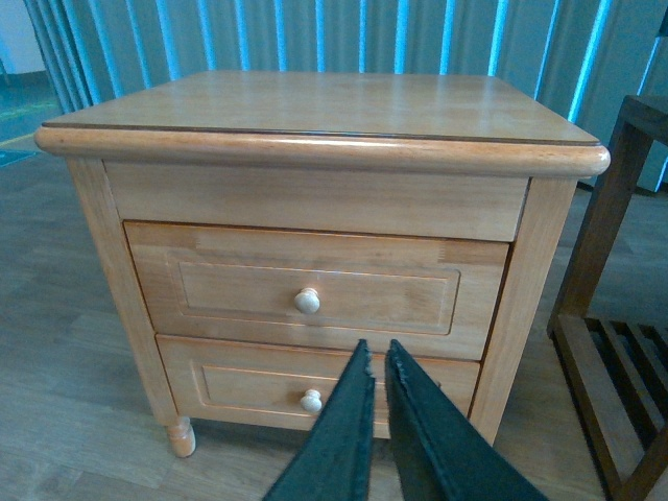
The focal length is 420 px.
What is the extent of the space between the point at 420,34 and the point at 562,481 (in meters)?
1.39

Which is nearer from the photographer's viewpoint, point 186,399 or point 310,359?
point 310,359

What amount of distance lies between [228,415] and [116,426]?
0.885ft

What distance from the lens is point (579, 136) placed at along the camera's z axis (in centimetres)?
32.7

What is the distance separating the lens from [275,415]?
0.54 meters

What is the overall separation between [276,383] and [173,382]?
136 millimetres

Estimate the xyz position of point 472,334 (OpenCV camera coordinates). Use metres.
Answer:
(0.141, 0.081, 0.424)

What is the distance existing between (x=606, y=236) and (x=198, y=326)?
71.3 cm

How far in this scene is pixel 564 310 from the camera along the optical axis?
841 mm

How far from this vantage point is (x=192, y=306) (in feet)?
1.48

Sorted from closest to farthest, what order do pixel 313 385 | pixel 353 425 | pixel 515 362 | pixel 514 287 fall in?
pixel 353 425, pixel 514 287, pixel 515 362, pixel 313 385

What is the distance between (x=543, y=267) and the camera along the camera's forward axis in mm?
374

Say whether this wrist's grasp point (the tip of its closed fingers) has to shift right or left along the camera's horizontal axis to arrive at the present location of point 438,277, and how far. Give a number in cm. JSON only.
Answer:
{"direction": "right", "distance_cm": 9.0}

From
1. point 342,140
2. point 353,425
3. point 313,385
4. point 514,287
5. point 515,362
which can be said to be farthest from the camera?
point 313,385

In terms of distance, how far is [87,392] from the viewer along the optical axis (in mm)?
747

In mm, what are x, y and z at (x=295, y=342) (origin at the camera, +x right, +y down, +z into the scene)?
(-43, 97, 462)

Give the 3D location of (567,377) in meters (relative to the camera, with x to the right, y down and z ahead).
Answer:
(0.434, 0.227, 0.769)

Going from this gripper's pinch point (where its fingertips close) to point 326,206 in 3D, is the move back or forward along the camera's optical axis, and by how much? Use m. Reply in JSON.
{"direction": "forward", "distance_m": 0.265}

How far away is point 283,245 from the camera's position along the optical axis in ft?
1.29

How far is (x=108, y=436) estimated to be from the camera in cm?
66.8

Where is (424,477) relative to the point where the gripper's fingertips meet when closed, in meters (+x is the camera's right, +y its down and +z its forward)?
(0.007, 0.014, -0.032)

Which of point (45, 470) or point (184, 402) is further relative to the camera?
point (45, 470)

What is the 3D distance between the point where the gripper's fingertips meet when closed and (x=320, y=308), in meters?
0.33

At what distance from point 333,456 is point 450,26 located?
164.9 cm

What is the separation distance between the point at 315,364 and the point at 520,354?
0.724ft

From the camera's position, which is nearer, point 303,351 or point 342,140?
point 342,140

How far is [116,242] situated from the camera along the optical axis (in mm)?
411
